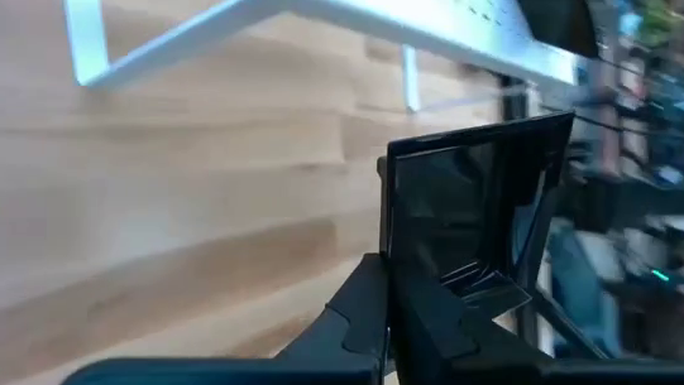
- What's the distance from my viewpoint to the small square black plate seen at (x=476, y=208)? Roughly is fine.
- That's 0.11 metres.
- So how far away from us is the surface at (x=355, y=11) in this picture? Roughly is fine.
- The depth is 0.13 metres.
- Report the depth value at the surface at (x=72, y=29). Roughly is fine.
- About 0.20 metres from the camera.
